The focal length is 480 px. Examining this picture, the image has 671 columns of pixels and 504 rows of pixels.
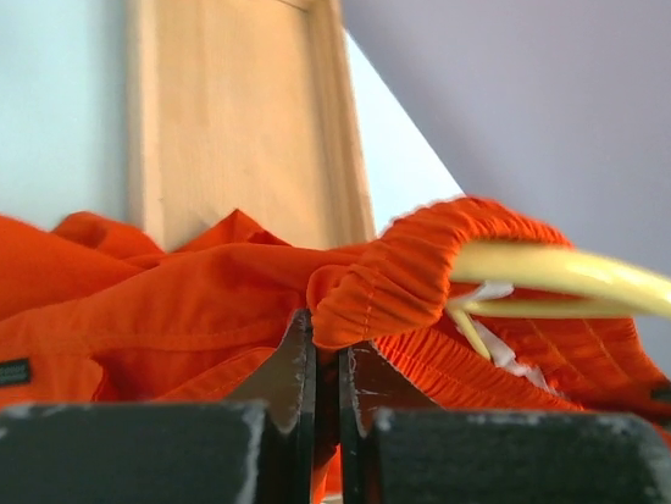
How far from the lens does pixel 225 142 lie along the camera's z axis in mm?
487

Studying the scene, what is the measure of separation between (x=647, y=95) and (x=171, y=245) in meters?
0.56

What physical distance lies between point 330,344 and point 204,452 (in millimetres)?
77

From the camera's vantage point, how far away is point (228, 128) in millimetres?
495

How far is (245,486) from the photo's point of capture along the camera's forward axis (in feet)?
0.11

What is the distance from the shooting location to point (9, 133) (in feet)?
1.23

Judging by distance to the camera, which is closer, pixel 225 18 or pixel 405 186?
pixel 225 18

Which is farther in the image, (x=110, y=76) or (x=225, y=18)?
(x=225, y=18)

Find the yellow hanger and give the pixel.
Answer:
(587,278)

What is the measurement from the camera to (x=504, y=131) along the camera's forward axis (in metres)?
0.69

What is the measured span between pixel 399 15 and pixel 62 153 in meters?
0.49

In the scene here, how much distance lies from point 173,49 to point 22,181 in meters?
0.20

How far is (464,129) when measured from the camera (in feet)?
2.37

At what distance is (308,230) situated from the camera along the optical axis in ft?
1.69

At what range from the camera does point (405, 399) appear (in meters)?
0.08

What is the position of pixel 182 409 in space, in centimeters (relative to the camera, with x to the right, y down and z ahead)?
(-1.1, 1.2, 3.5)

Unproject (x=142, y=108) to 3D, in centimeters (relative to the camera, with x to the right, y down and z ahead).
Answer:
(-16.1, -12.0, 39.8)

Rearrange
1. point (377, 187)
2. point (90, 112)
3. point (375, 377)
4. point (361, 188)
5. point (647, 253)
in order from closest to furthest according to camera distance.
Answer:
1. point (375, 377)
2. point (90, 112)
3. point (361, 188)
4. point (377, 187)
5. point (647, 253)
